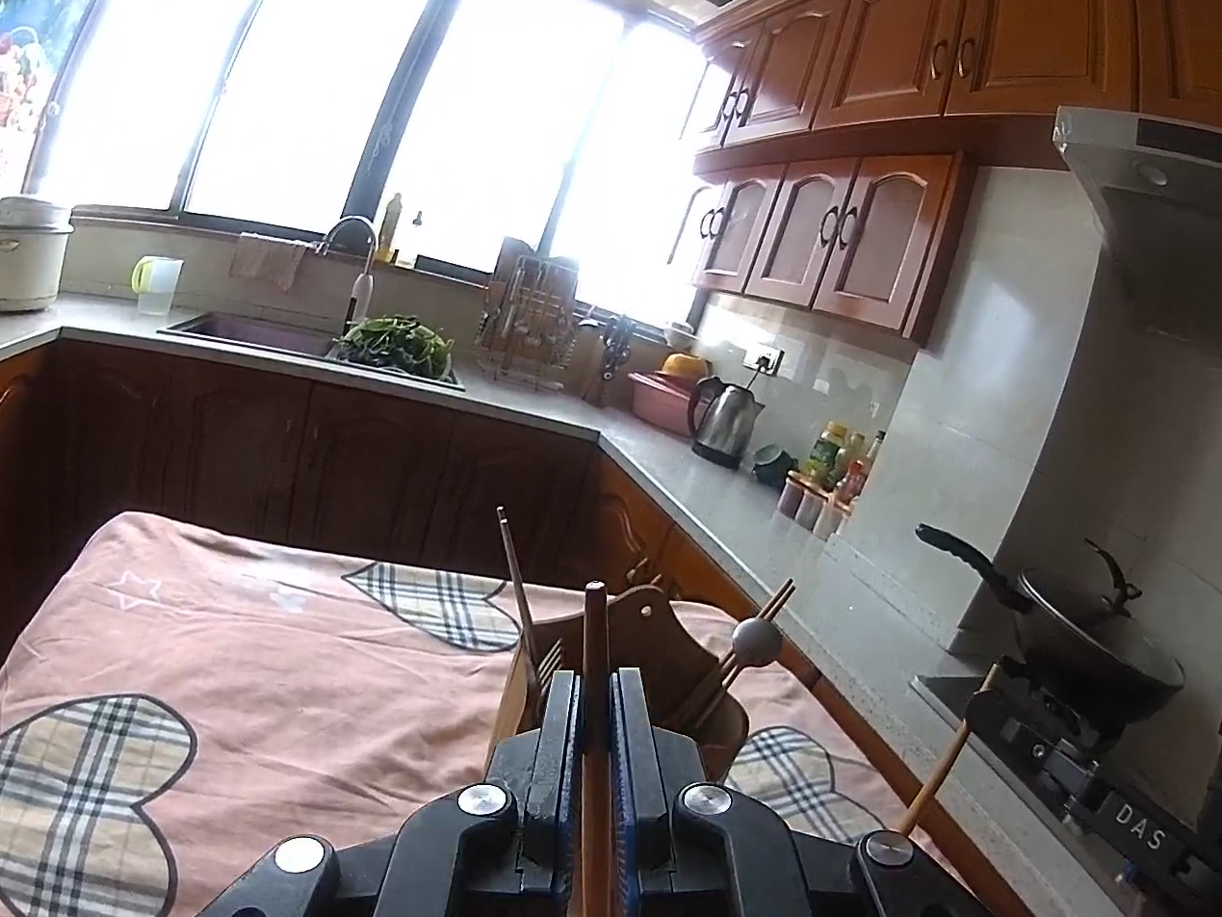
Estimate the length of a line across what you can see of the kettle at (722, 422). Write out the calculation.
True size ≈ 19.5 cm
Endpoints: (687, 409), (750, 433)
Apparent size = √((750 − 687)² + (433 − 409)²) = 67 px
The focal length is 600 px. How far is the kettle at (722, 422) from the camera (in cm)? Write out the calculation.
Distance = focal length × true size / apparent size = 600 × 19.5 / 67 = 174.6 cm
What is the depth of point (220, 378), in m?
1.135
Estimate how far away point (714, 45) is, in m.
1.526
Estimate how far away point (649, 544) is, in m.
1.184
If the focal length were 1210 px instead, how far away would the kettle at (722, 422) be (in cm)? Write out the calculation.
Distance = focal length × true size / apparent size = 1210 × 19.5 / 67 = 352.2 cm
